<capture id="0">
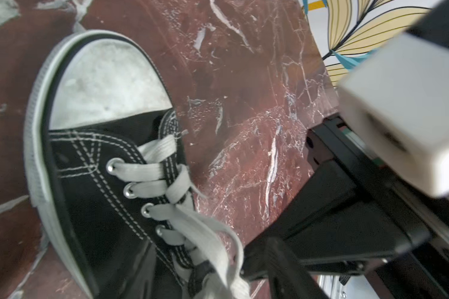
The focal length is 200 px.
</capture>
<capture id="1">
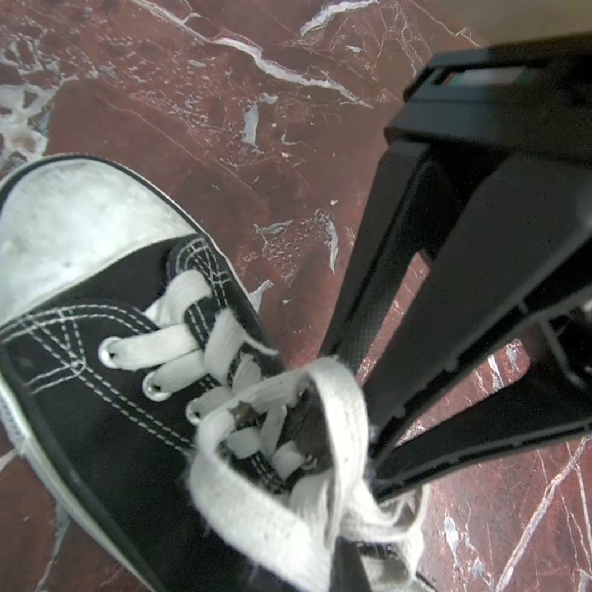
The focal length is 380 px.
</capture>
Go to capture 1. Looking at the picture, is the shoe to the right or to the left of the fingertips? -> left
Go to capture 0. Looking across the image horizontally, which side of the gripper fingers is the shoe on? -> left
